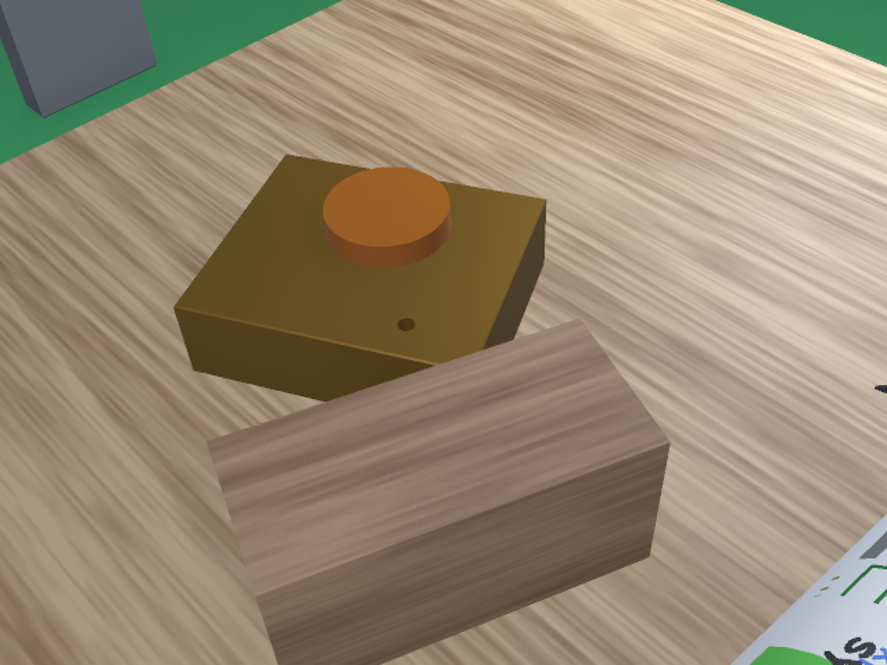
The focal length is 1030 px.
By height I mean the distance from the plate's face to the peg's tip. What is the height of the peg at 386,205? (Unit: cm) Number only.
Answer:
0.8
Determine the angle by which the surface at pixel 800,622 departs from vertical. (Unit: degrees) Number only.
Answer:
36
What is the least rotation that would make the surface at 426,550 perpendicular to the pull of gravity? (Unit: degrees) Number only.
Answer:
90
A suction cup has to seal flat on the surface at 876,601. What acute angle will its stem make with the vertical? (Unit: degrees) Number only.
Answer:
33
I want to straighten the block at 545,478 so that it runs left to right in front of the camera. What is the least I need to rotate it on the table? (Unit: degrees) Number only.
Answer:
22
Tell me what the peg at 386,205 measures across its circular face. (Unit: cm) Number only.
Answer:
3.7
